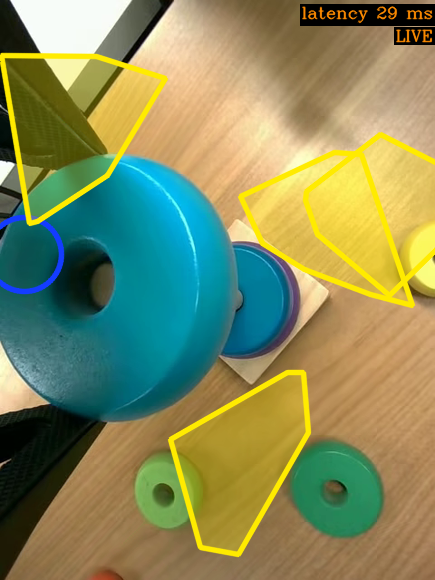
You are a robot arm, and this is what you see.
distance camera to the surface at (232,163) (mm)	274
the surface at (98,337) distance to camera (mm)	80
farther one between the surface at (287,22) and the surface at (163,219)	surface at (287,22)
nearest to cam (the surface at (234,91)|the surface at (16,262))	surface at (16,262)
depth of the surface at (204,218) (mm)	77
